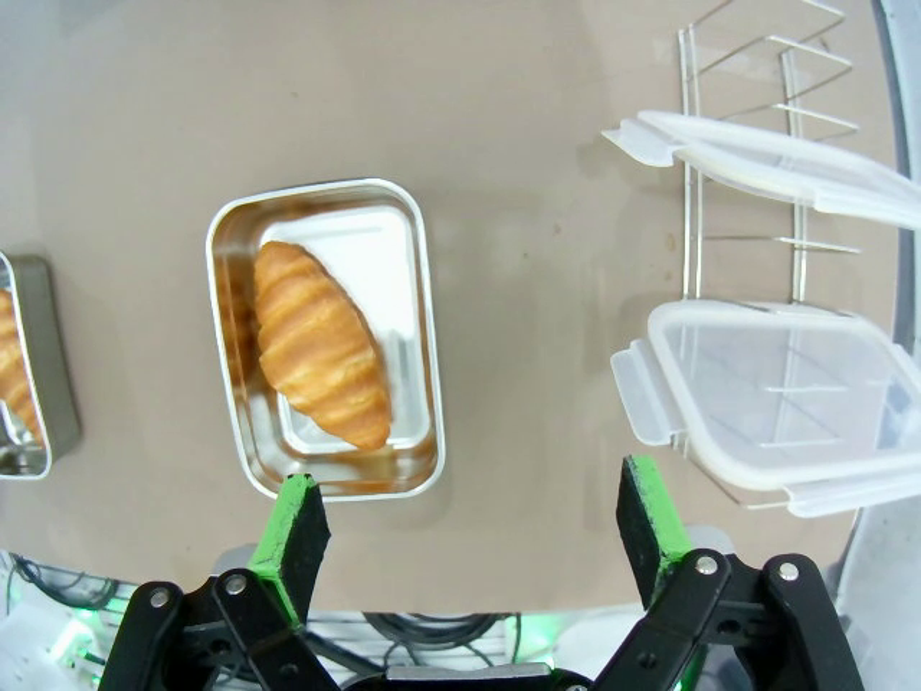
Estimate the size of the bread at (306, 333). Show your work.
True size: about 14.3 cm
Edge pixels: (262, 247), (368, 450)
Apparent size = sqrt((368 - 262)^2 + (450 - 247)^2) = 229 px
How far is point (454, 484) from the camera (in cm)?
36.2
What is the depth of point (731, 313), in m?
0.289
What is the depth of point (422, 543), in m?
0.373
